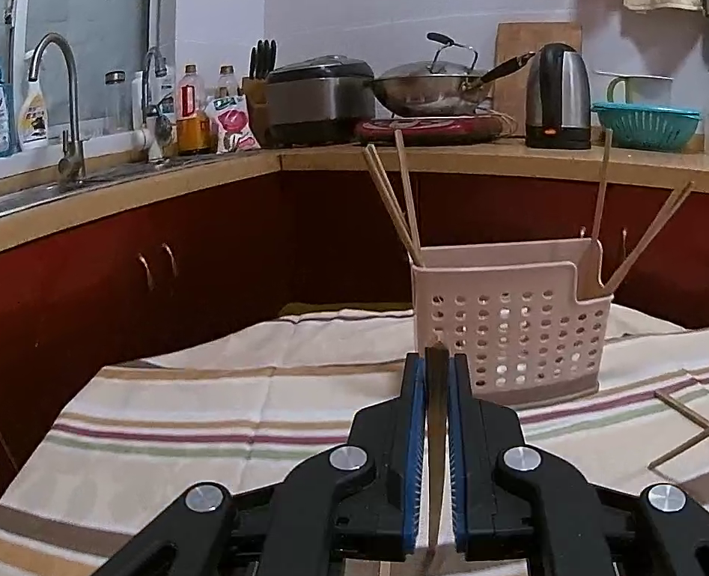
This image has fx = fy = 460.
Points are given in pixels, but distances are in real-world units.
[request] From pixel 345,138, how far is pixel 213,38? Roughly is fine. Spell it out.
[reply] Seventy-six centimetres.
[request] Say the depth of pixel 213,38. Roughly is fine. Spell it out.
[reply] One hundred forty-four centimetres.
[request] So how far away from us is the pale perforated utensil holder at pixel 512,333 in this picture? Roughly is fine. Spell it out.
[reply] Thirty-eight centimetres.
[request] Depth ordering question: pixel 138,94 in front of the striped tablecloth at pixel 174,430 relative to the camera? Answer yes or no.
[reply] No.
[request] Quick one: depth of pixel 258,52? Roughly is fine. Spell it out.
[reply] One hundred twenty-seven centimetres.
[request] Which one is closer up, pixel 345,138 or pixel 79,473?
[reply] Pixel 79,473.
